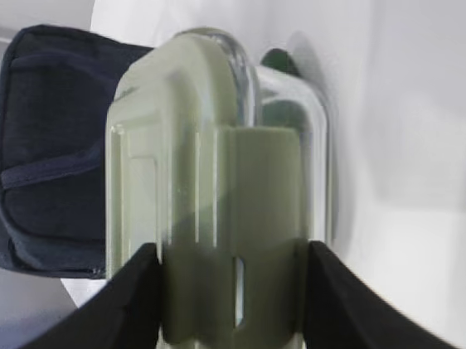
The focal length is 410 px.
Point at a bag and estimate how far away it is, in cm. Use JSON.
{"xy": [38, 219], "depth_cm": 31.6}
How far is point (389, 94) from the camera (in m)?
0.25
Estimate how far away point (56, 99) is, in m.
0.34
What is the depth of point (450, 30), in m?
0.23
